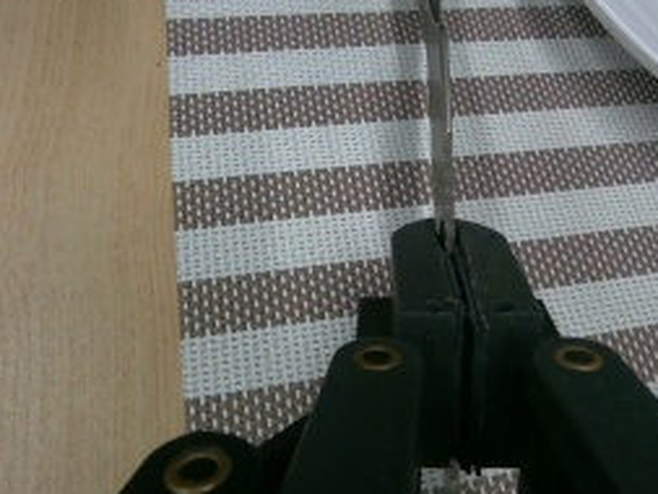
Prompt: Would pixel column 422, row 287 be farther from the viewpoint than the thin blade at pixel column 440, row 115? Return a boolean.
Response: False

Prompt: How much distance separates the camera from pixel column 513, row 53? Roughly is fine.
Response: 14 centimetres.

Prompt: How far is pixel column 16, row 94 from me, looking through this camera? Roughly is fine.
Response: 13 centimetres.

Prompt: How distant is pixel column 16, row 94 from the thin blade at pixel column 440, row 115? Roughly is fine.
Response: 9 centimetres.

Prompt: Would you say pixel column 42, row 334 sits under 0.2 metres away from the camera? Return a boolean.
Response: True

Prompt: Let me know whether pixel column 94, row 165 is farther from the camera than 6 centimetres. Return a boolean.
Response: True

